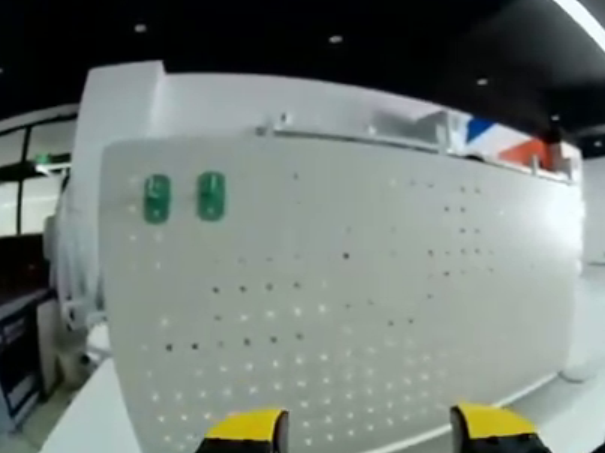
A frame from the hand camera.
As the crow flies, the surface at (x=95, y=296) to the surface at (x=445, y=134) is 3176 mm.
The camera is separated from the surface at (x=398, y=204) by 330 mm.
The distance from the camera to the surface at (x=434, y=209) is 342 mm.
